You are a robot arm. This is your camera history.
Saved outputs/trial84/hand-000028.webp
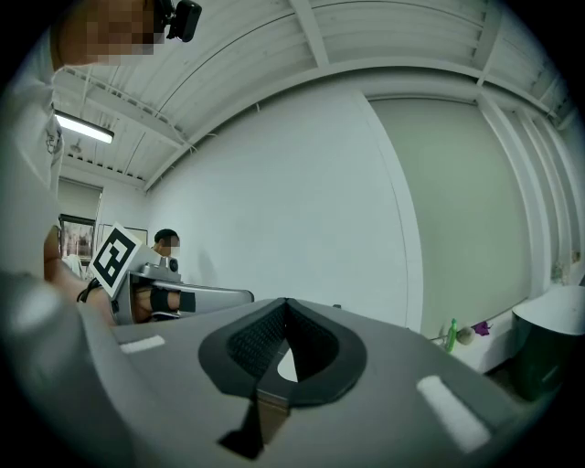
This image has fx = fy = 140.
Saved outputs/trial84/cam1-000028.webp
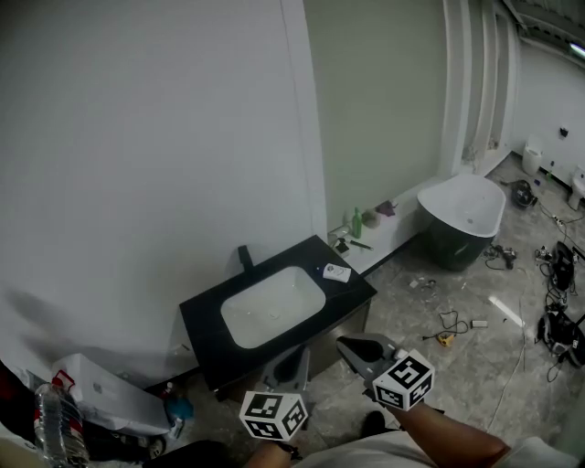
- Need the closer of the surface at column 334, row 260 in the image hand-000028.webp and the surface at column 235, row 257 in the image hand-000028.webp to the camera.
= surface at column 334, row 260 in the image hand-000028.webp
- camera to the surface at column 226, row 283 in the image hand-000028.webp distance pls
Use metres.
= 1.029
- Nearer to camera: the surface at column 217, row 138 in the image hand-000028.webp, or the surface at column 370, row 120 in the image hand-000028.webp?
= surface at column 370, row 120 in the image hand-000028.webp
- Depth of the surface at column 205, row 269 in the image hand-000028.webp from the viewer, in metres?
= 1.143
